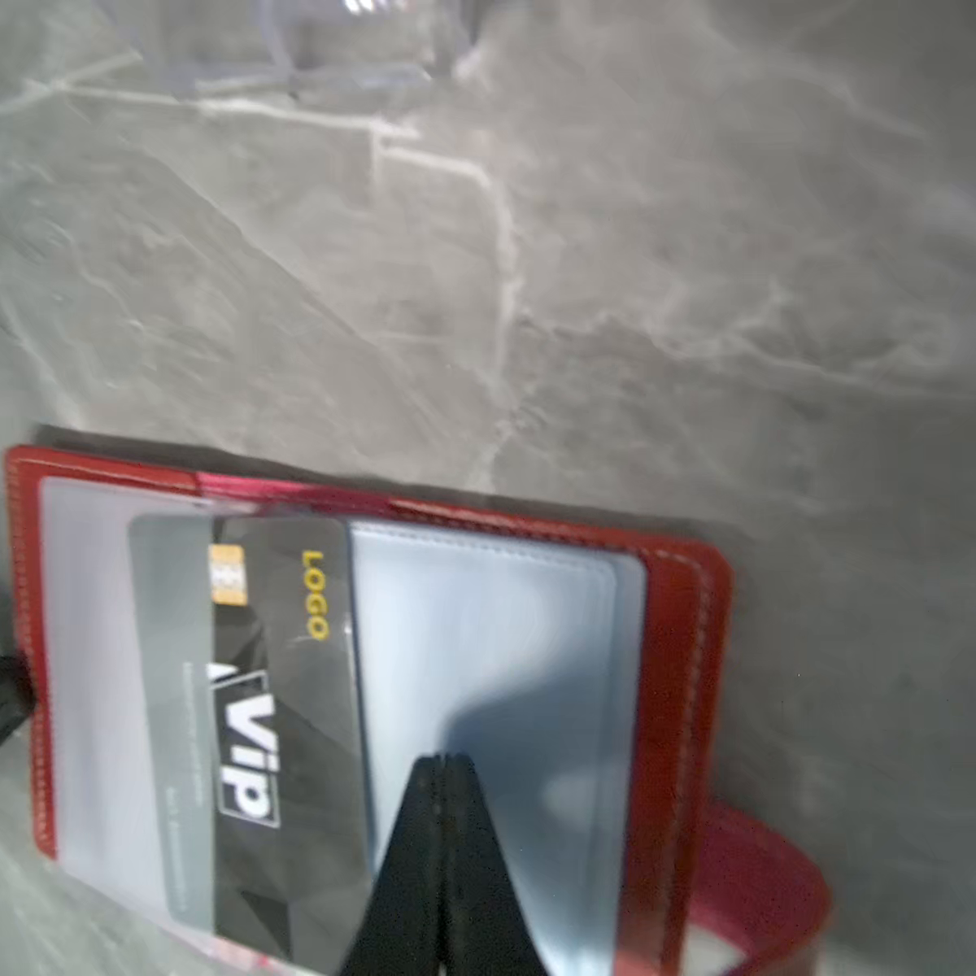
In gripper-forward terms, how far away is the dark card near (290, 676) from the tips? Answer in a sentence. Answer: The forward distance from the fingertips along the gripper's axis to the dark card near (290, 676) is 1.8 cm.
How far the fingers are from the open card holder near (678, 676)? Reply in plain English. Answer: Straight-line range from the fingertips to the open card holder near (678, 676): 4.5 cm.
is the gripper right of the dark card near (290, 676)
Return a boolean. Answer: True
